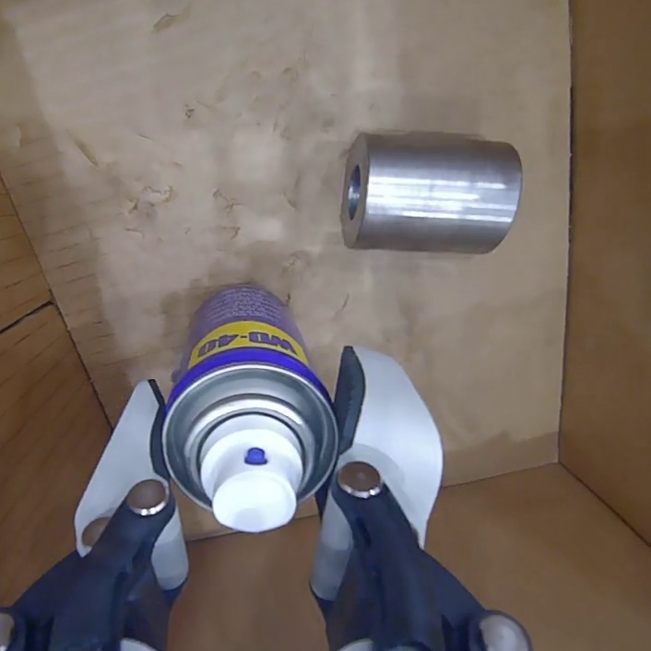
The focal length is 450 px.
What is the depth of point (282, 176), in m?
0.18
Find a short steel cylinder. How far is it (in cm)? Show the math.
Location: (432, 191)
Opposite edges: (344, 188), (520, 197)
Size in the image = √((520 − 344)² + (197 − 188)²) = 176 px
Physical size ≈ 6.2 cm
Depth = focal length × physical size ÷ size in the image = 450 × 6.2 ÷ 176 = 15.9 cm
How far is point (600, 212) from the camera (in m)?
0.17
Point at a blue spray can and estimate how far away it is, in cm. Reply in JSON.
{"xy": [245, 380], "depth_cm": 10.0}
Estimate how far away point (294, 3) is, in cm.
15.9
